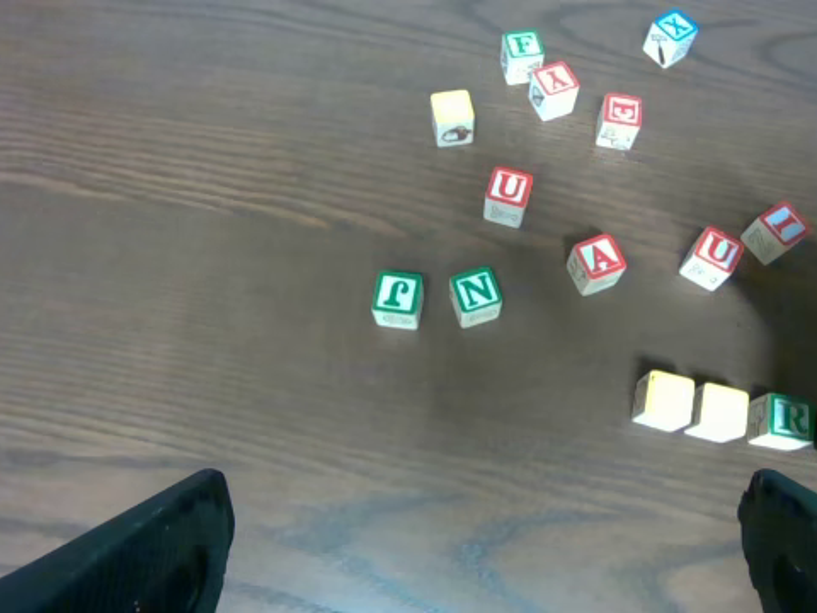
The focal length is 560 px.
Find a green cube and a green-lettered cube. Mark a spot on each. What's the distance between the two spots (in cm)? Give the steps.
Green cube: at (778, 416), depth ≈ 35.5 cm
Green-lettered cube: at (400, 288), depth ≈ 37.5 cm
Gap in the image plane ≈ 26.0 cm
Depth gap = 37.5 − 35.5 = 2.0 cm
Distance = √(gap in the image plane² + depth gap²) = √(26.0² + 2.0²) = 26.1 cm
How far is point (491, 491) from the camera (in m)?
0.36
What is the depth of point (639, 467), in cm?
36.9
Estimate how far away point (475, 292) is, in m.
0.38
